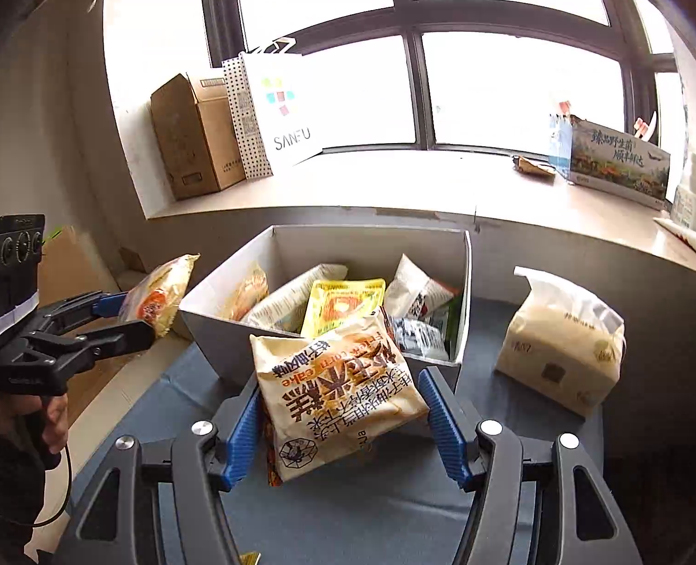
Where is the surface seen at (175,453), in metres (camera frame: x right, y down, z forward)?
(-0.049, 0.048, 0.058)

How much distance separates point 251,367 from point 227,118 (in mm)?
749

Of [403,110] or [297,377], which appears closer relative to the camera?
[297,377]

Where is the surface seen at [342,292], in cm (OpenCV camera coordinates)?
(-0.6, 1.1, 32.7)

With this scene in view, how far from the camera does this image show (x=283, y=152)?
0.790 meters

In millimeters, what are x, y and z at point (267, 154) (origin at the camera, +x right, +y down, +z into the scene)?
(-226, -369, 728)

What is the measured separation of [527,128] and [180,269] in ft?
3.079

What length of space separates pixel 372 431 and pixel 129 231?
1.191 metres

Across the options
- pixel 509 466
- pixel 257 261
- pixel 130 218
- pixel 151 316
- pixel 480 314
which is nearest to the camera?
pixel 509 466

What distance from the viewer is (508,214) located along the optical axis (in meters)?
0.335

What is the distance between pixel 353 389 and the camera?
0.315 feet

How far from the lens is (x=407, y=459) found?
22.3 centimetres

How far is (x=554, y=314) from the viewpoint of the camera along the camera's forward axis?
23.0 cm

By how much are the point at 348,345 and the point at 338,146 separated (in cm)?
100.0

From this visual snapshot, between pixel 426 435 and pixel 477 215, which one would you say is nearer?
pixel 426 435

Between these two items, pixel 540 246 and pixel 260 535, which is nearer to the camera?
pixel 260 535

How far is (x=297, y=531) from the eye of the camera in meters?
0.172

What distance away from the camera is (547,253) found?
0.309 m

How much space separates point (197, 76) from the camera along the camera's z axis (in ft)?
1.817

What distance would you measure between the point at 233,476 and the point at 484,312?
15.11 inches

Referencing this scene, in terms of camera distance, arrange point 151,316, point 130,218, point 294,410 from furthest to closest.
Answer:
1. point 130,218
2. point 151,316
3. point 294,410

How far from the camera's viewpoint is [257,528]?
0.174 metres

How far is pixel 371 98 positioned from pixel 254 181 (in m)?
0.486
